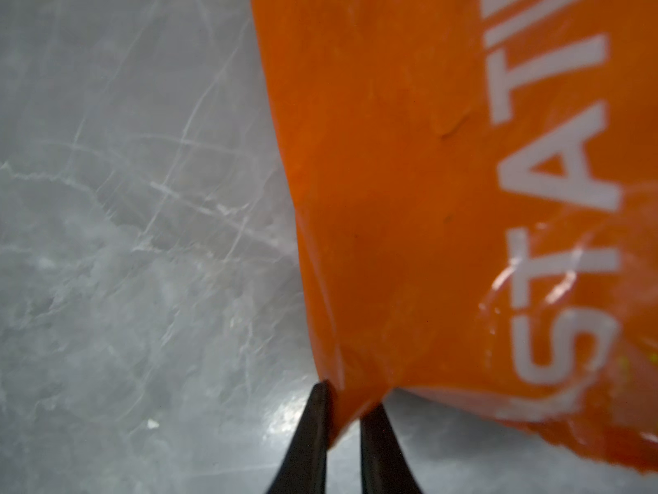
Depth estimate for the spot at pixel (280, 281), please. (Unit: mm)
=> Around 112 millimeters.
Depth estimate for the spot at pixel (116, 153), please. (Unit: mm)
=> Around 128 millimeters.
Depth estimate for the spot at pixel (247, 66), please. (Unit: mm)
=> Around 109 millimeters.
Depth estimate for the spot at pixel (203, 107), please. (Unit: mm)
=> Around 115 millimeters.
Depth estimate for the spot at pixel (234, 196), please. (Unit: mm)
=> Around 114 millimeters.
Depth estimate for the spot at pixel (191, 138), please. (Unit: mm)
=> Around 118 millimeters.
